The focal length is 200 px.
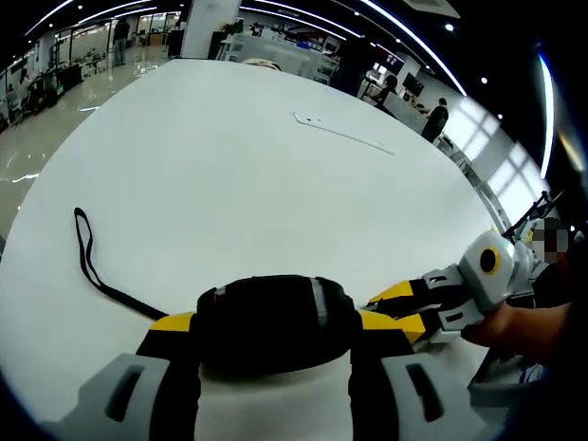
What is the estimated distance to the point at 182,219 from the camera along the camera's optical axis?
0.16m

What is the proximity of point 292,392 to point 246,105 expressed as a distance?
1.482ft

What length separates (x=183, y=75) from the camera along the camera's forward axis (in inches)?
16.00

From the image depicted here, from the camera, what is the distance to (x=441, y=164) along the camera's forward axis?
0.83 m

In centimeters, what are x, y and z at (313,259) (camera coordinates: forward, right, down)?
(19.0, 1.9, 3.7)

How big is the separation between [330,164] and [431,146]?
47.90 inches

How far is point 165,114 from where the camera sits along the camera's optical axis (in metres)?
0.25

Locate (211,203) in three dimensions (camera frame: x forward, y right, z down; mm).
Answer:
(186, -81, -17)

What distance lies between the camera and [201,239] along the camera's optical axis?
160 mm

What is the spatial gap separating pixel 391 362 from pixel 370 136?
56.8 cm

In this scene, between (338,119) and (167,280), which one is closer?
(167,280)

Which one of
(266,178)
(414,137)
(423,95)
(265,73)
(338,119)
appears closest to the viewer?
(266,178)

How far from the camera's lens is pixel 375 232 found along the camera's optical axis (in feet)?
0.82

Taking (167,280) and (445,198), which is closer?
(167,280)

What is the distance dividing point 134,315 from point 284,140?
30.7cm

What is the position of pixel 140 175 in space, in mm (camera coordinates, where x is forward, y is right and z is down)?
(170, -169, -51)

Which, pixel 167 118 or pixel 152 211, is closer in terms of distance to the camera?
pixel 152 211

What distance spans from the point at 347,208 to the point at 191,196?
190mm

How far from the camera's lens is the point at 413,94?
3195 millimetres

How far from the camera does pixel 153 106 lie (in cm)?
25.9

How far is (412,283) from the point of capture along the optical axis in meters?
0.18

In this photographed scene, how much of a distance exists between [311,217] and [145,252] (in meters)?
0.17

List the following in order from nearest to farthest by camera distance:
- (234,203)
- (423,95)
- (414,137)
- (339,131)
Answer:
(234,203) → (339,131) → (414,137) → (423,95)
